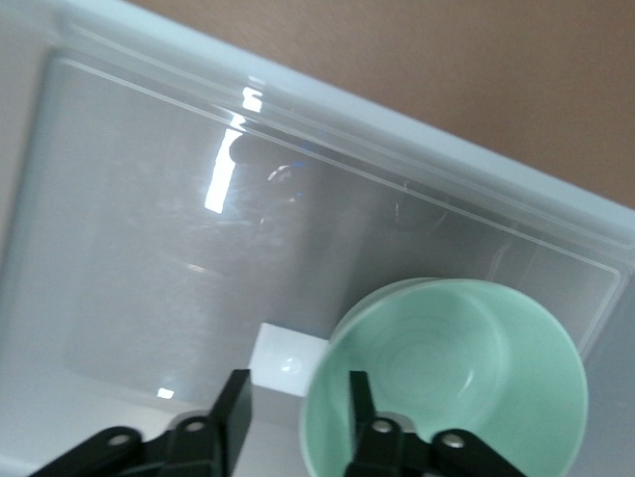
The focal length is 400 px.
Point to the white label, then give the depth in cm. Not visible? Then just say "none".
(285, 361), 21.1cm
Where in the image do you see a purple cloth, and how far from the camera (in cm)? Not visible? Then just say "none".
none
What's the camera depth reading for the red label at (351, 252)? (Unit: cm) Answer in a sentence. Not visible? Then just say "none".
none
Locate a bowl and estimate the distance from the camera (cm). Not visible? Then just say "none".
(457, 372), 21.7cm
